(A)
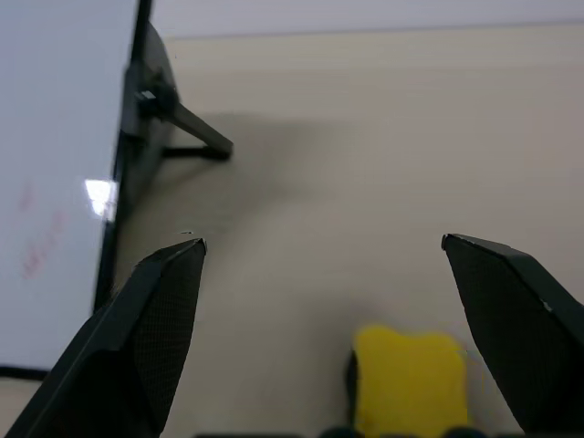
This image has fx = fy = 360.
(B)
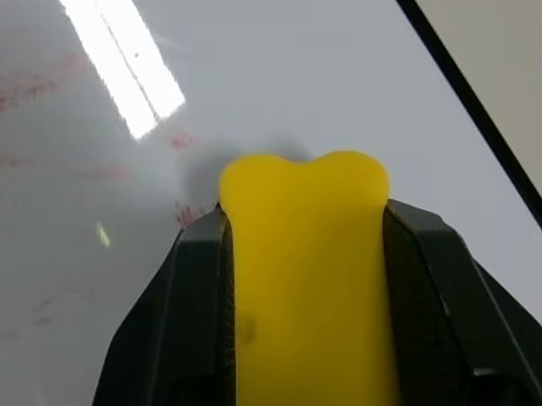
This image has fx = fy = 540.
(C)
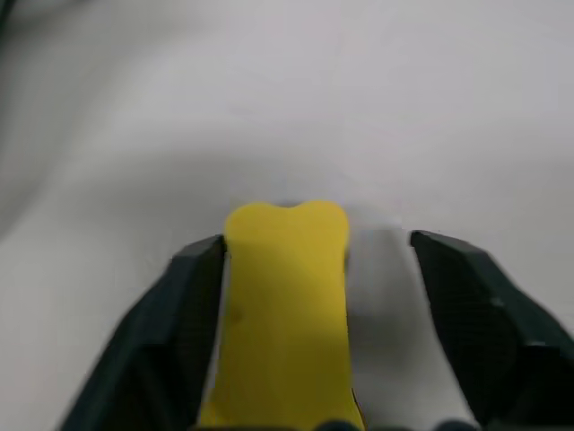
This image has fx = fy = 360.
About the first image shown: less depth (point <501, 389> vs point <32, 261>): Point <501, 389>
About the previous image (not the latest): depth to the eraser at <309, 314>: 0.088 m
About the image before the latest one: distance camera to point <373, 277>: 0.091 m
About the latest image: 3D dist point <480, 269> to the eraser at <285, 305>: 0.045 m
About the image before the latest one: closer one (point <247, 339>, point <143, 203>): Point <247, 339>
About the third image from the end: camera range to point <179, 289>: 0.082 m
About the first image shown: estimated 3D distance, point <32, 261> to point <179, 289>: 0.109 m
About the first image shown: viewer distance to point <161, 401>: 0.071 m
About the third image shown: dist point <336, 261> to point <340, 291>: 0.009 m
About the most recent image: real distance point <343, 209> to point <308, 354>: 0.051 m
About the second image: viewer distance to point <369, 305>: 0.089 m
